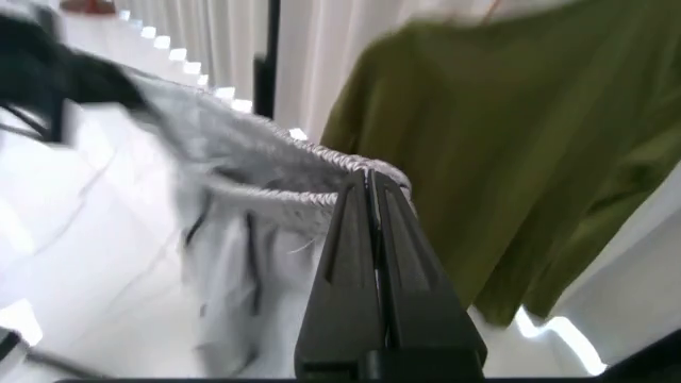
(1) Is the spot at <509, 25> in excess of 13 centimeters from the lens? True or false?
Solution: True.
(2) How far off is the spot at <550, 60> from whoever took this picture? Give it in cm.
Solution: About 31.5 centimeters.
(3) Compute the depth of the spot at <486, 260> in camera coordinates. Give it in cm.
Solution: About 47.4 centimeters.
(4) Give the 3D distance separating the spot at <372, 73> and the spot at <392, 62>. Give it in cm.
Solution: About 2.2 centimeters.
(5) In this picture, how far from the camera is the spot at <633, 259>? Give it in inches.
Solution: About 35.6 inches.
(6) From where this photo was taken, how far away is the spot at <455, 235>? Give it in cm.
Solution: About 45.4 centimeters.
